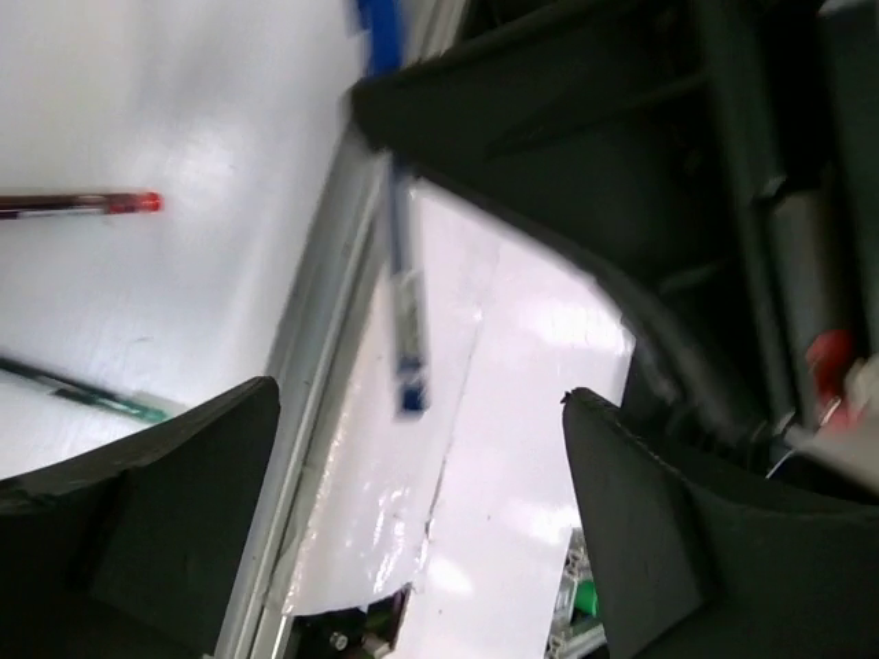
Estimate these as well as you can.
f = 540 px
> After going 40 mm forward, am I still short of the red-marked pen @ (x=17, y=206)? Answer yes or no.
Yes.
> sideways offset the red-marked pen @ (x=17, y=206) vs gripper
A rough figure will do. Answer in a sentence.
The off-center distance of the red-marked pen @ (x=17, y=206) from the gripper centerline is 0.17 m to the left.
